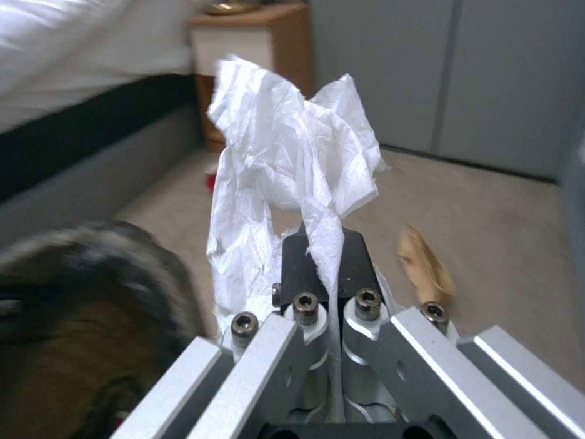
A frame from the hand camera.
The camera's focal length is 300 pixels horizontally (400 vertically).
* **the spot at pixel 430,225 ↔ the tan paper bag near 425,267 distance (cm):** 20.9
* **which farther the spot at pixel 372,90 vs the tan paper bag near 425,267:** spot at pixel 372,90
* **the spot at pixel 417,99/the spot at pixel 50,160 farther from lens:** spot at pixel 417,99
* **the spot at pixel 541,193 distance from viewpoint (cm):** 95.3
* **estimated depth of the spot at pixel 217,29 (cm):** 108.3
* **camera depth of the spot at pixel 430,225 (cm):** 89.8
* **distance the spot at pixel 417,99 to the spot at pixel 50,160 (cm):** 118.9
